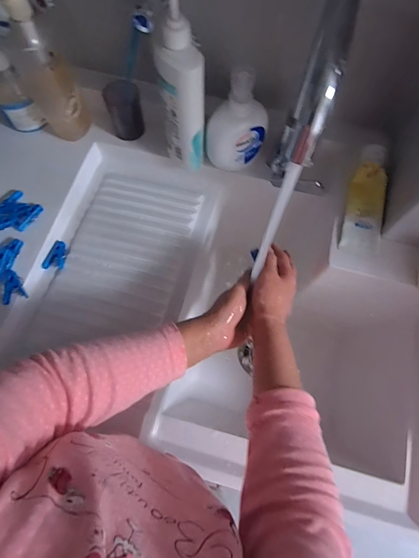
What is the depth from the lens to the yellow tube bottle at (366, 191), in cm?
51.9
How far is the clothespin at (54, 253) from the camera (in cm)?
55.4
